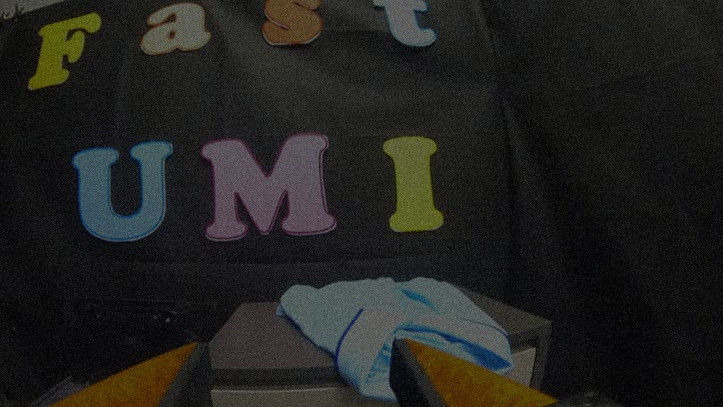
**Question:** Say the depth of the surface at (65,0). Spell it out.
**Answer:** Ninety centimetres

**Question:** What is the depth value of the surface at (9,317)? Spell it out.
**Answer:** Seventy-five centimetres

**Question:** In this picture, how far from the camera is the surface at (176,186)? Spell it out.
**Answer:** Ninety-three centimetres

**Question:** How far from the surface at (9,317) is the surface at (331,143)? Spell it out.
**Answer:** One hundred twenty-five centimetres

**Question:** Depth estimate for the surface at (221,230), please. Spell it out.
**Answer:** Ninety-four centimetres

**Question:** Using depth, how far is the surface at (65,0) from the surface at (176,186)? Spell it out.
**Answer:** One hundred seven centimetres

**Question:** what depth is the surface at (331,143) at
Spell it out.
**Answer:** One hundred two centimetres

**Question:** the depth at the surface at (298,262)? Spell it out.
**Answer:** Ninety-seven centimetres

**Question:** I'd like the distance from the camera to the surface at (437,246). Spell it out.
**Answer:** One hundred five centimetres

